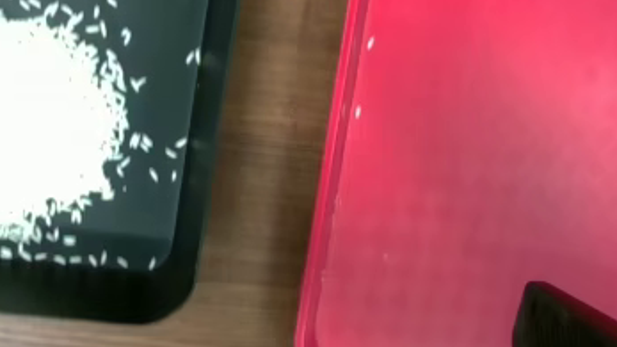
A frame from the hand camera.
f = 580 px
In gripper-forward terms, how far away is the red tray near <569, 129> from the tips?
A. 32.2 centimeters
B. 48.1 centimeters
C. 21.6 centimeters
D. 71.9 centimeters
C.
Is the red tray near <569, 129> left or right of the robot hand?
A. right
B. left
A.
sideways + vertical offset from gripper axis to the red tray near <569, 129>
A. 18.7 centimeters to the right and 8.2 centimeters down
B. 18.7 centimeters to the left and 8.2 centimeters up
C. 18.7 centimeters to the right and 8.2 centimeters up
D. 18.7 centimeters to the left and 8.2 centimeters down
A.
